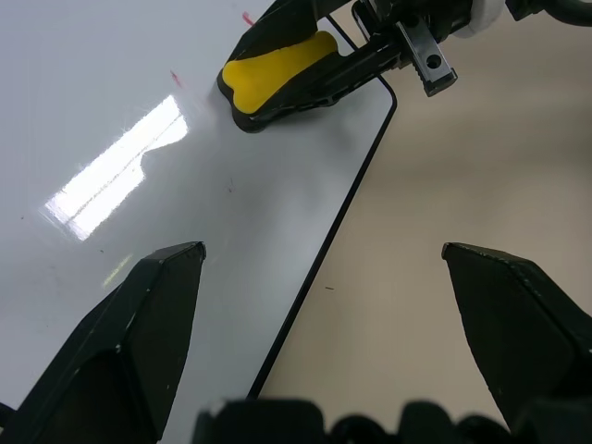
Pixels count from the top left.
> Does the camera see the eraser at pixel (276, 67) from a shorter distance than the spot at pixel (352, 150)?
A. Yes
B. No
A
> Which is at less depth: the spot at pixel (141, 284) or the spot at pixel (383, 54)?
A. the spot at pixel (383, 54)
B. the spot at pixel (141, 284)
B
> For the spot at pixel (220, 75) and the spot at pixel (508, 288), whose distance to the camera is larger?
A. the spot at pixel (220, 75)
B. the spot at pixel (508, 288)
A
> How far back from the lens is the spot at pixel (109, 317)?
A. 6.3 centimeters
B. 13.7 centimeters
A
